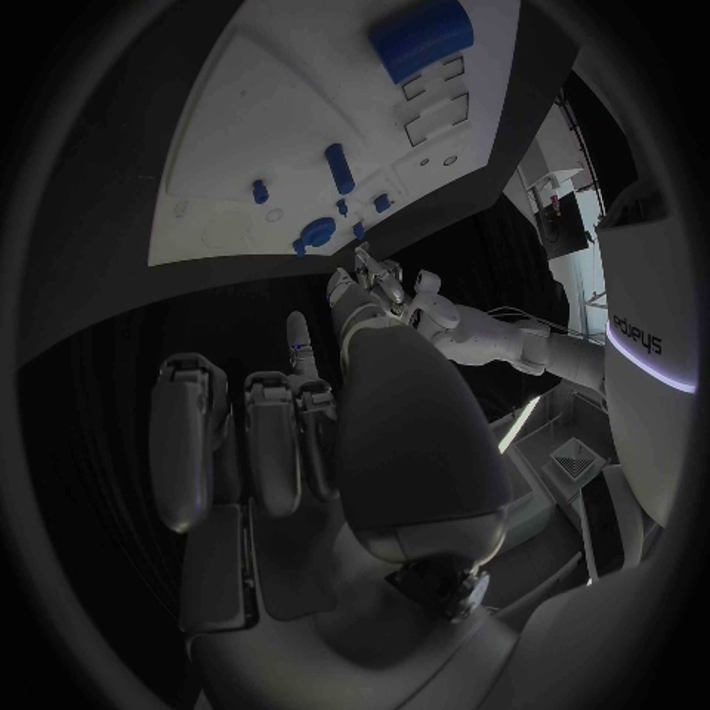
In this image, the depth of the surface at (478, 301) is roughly 42.1 in.
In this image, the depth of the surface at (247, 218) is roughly 8.0 in.
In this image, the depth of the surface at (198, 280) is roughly 10.5 in.
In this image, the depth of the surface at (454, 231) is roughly 41.2 in.
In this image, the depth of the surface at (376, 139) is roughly 6.5 in.
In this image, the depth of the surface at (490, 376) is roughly 43.2 in.
